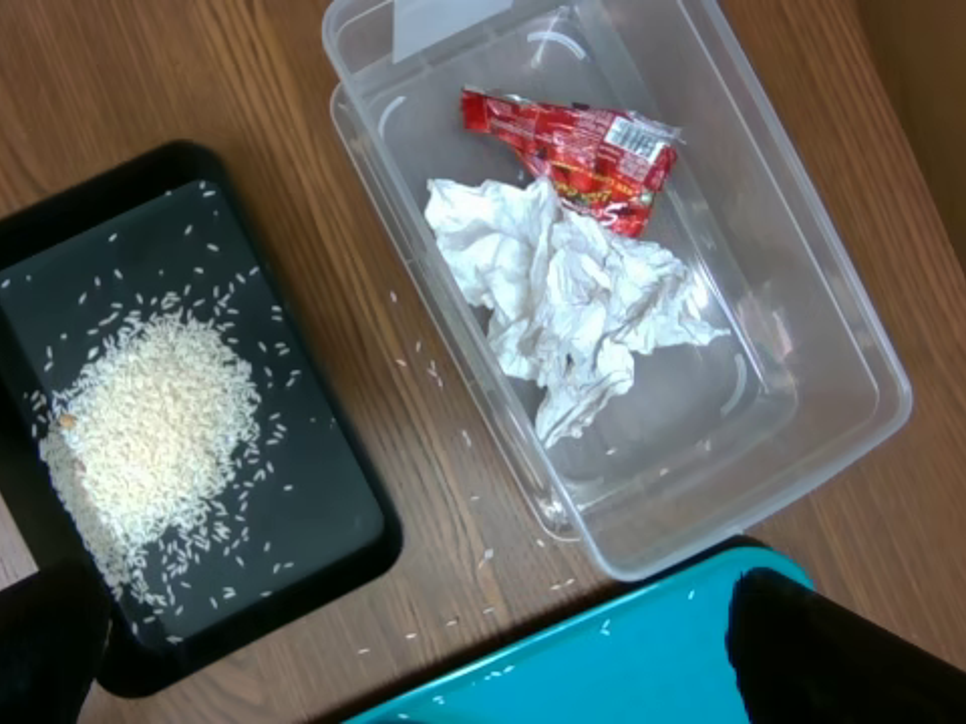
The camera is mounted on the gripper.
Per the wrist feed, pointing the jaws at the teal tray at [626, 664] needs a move down.
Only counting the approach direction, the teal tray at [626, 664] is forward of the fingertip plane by 218 millimeters.
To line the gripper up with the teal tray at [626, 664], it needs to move 131 millimeters to the right.
